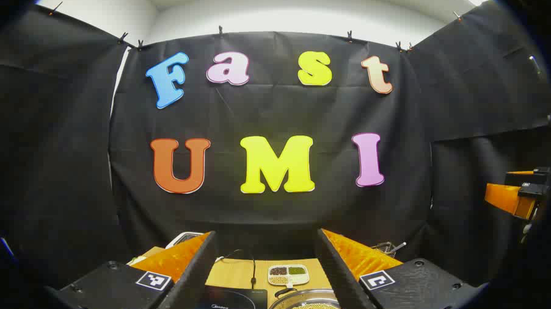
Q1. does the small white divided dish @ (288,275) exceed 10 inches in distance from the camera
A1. Yes.

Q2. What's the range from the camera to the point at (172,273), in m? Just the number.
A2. 0.074

